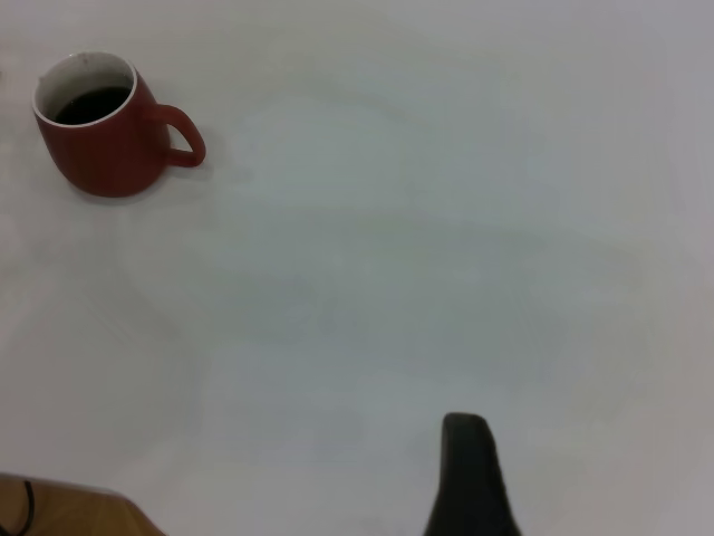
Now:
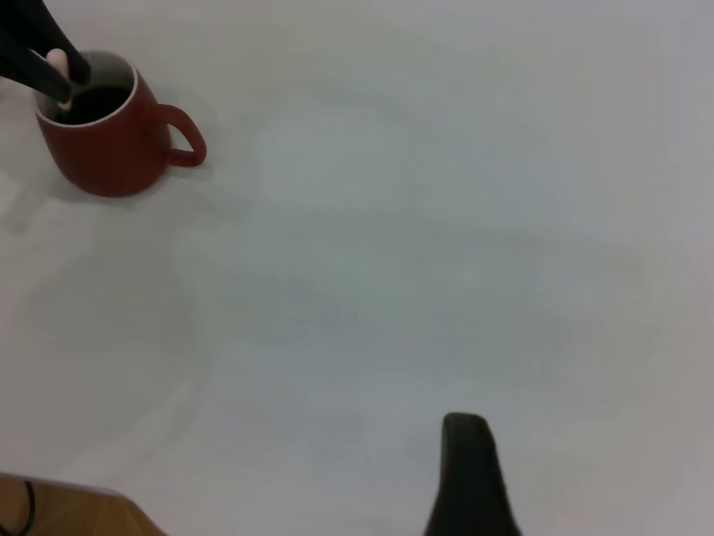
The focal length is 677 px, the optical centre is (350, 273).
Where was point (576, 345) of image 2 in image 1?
[575, 345]
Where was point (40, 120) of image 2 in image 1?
[39, 119]
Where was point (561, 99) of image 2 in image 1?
[561, 99]
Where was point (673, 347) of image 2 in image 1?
[672, 347]
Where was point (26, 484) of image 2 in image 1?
[25, 484]
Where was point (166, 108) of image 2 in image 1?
[165, 109]
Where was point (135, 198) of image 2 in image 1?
[134, 198]
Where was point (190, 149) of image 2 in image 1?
[189, 149]
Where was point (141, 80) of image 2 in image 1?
[140, 81]
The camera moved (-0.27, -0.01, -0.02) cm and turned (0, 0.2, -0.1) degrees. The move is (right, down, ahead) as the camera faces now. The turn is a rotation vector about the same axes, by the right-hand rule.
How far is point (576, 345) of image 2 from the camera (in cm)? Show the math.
In image 1: (575, 345)
Lens distortion: small
With the camera's turn undone = (575, 345) rotated by (0, -0.2, 0.1) degrees = (572, 345)
Parallax in x = 572 - 576 = -4 px, too small to triangulate
Depth by eye: about 51.7 cm
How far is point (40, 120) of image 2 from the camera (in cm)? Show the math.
In image 1: (39, 119)
Lens distortion: small
With the camera's turn undone = (39, 119) rotated by (0, -0.2, 0.1) degrees = (36, 118)
Parallax in x = 36 - 40 = -4 px, too small to triangulate
Depth by eye: about 52.8 cm
